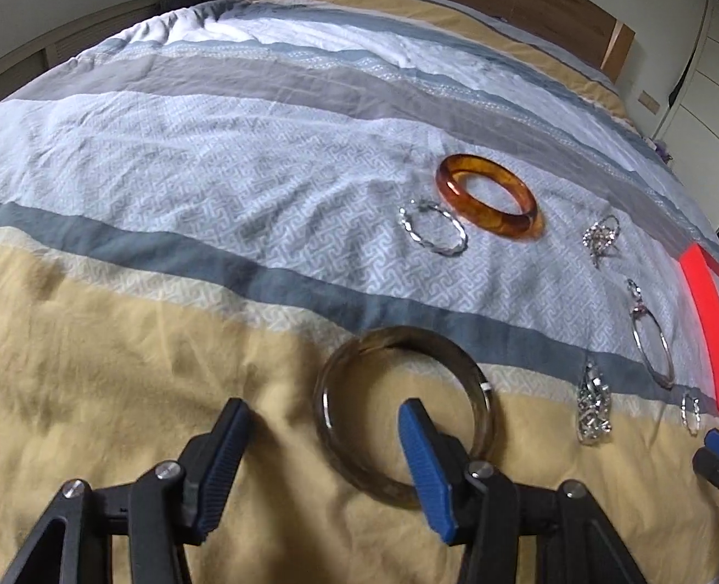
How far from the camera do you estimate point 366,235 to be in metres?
0.171

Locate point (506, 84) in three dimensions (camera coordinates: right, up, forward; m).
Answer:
(0.296, 0.407, 0.522)

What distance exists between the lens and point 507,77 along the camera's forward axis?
579mm

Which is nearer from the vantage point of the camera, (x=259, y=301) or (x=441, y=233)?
(x=259, y=301)

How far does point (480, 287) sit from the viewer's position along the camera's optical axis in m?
0.167

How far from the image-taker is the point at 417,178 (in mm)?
209

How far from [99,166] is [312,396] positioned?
0.688 ft

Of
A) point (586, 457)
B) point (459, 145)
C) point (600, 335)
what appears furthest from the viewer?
point (459, 145)

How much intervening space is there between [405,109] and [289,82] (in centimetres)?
12.2

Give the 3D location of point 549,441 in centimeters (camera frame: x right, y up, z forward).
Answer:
(8.9, -6.5, 12.5)

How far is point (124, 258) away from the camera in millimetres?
133

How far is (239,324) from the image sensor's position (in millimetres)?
127

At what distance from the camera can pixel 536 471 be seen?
0.116m

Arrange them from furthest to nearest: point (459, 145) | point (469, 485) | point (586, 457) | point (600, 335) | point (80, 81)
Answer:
1. point (80, 81)
2. point (459, 145)
3. point (600, 335)
4. point (586, 457)
5. point (469, 485)

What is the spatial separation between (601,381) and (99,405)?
24.2cm

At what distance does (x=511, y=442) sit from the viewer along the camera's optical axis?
0.405 ft

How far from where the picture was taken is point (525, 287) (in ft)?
0.571

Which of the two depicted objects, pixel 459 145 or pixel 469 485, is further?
pixel 459 145

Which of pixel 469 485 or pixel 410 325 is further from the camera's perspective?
pixel 410 325

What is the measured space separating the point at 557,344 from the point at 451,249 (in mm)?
78

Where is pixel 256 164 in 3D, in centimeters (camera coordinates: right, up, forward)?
(-6.2, 8.0, 19.1)

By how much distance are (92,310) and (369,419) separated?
0.417ft

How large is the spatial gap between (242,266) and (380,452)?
3.86 inches
